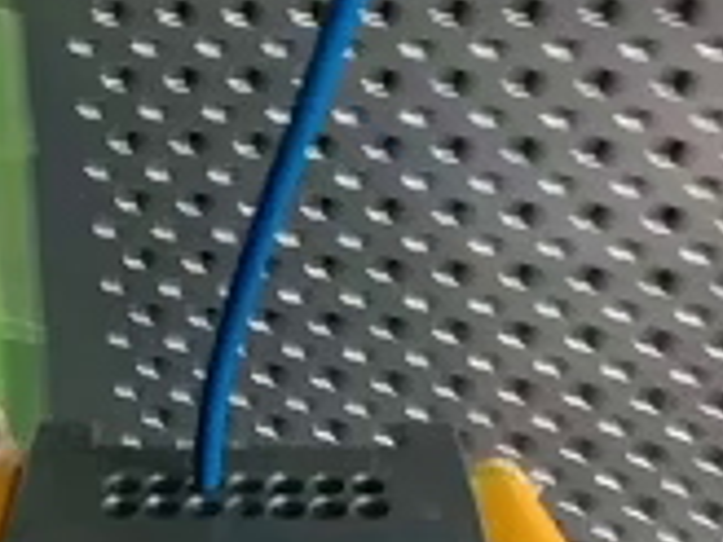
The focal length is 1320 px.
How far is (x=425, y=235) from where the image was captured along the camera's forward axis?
16.29 inches

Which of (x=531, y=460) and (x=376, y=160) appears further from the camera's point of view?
(x=531, y=460)

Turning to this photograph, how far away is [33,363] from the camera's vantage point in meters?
0.450

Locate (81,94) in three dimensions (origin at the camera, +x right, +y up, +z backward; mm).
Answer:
(-86, 55, -404)

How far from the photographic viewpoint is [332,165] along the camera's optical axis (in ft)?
1.322

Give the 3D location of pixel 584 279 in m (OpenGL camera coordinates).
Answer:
(0.067, -0.003, -0.412)

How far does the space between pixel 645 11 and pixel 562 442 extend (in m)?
0.141

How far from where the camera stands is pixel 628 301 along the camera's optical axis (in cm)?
41.4

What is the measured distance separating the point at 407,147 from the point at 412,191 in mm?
14

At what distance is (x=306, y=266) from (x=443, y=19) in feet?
0.290

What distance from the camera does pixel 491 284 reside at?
414 millimetres

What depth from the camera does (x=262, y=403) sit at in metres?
0.444

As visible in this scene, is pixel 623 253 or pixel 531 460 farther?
pixel 531 460

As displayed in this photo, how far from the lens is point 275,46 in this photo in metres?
0.393

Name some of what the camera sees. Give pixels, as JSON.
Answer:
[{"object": "connector", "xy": [249, 517]}, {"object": "cable", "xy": [301, 143]}]

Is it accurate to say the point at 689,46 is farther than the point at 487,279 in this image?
No

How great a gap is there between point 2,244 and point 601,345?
19.6cm

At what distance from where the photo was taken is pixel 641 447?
43.4 centimetres
